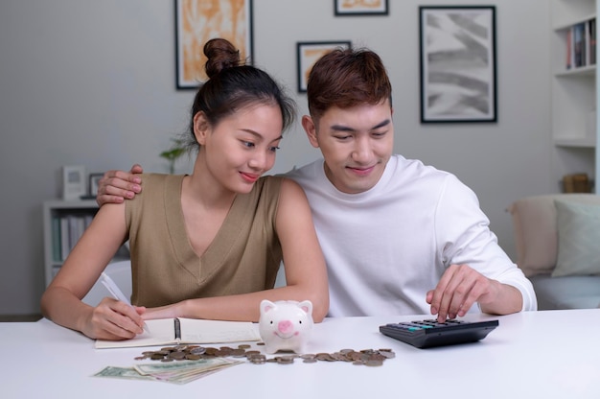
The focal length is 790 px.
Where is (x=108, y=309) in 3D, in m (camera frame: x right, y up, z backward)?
(-0.35, -0.20, -1.45)

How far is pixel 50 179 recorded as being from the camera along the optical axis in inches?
199

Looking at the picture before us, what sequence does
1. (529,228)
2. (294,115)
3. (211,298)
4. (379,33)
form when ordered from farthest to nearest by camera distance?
1. (379,33)
2. (529,228)
3. (294,115)
4. (211,298)

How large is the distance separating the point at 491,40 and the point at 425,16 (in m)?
0.45

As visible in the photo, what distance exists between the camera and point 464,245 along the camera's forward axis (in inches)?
75.4

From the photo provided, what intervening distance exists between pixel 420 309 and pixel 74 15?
146 inches

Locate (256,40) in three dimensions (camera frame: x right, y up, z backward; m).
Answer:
(-0.27, 0.99, -4.94)

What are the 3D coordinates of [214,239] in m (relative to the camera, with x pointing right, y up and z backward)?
(-0.20, -0.09, -1.87)

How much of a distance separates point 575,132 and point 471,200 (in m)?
3.37

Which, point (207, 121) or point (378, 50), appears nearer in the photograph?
point (207, 121)

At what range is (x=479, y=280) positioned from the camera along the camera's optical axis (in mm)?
1531

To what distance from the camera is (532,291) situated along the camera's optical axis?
1.78 metres

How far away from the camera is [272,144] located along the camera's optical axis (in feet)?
5.88

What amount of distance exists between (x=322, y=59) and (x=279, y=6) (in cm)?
315

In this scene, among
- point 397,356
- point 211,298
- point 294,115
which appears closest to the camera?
point 397,356

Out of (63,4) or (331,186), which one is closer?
(331,186)

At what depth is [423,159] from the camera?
502 centimetres

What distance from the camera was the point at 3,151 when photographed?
5.04 meters

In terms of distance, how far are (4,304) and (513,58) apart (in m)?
3.65

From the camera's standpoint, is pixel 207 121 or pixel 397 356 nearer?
pixel 397 356

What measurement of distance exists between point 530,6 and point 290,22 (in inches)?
60.0

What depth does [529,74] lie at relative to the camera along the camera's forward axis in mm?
5055

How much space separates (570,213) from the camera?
3.87 meters
